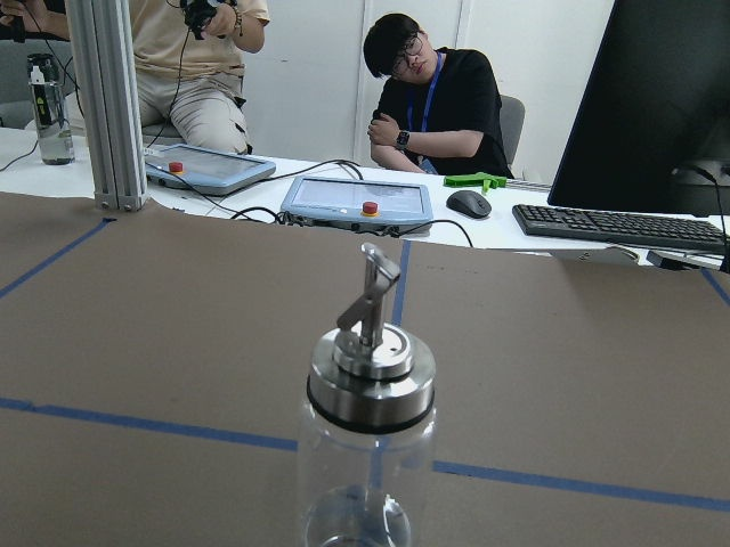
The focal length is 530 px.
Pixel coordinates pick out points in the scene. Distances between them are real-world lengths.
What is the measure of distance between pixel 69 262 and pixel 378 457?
53.0 cm

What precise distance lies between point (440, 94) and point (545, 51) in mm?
931

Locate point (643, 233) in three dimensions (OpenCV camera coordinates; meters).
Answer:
(0.562, -0.079, 1.068)

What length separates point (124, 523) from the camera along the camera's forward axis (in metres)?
0.318

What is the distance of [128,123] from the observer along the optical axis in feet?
2.219

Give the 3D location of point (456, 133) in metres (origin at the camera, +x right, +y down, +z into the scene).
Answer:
(0.276, -0.421, 1.609)

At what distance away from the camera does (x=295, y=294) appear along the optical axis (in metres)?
0.578

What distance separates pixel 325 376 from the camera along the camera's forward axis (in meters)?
0.202

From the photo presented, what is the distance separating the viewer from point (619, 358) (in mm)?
519

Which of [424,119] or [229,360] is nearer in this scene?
[229,360]

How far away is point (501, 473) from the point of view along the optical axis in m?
0.377

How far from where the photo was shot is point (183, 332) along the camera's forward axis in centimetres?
49.7

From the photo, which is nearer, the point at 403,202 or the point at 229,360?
the point at 229,360

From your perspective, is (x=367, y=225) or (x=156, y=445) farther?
(x=367, y=225)

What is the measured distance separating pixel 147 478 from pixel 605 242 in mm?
964

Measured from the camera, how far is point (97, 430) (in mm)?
381

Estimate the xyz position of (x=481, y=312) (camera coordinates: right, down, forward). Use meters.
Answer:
(0.126, 0.045, 0.576)

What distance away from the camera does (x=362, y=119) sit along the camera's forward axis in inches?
99.13

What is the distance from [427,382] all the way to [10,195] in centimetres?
79.0

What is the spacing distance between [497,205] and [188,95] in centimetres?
102.8

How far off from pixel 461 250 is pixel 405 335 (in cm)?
51.9

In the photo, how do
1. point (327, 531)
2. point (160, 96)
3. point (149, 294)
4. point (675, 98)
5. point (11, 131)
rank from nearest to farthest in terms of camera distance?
point (327, 531) → point (149, 294) → point (675, 98) → point (11, 131) → point (160, 96)

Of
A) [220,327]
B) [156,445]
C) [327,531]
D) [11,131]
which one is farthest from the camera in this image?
[11,131]
